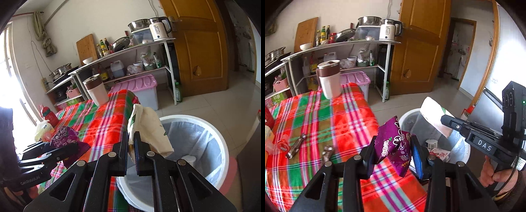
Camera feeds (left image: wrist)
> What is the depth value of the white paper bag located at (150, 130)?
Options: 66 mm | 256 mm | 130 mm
130 mm
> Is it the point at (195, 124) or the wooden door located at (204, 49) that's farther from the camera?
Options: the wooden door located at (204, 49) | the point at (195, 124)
the wooden door located at (204, 49)
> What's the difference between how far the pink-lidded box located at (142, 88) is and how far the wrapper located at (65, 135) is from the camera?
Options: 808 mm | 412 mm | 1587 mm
808 mm
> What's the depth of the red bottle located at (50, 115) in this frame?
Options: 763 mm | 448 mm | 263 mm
448 mm
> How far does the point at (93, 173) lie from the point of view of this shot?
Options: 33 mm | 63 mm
63 mm
